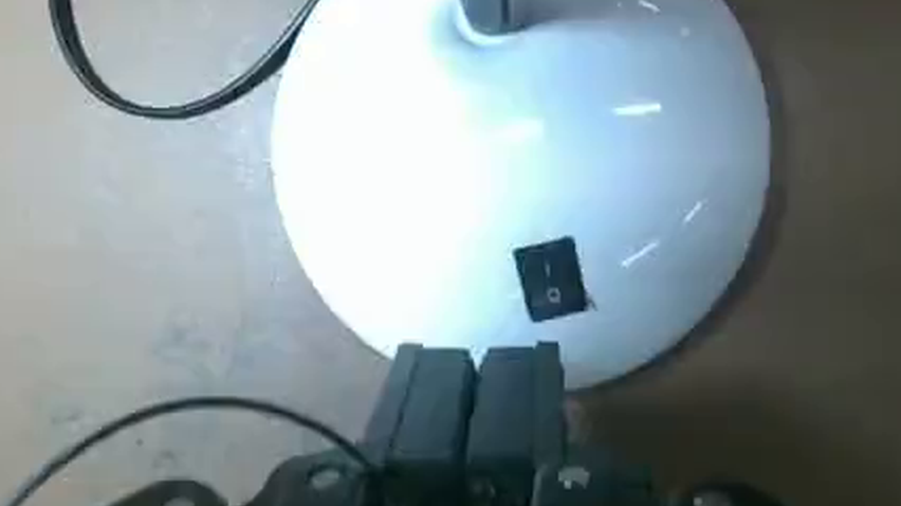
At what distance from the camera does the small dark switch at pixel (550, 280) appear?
21.1 centimetres.

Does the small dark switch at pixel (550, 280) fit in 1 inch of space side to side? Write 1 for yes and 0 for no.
1

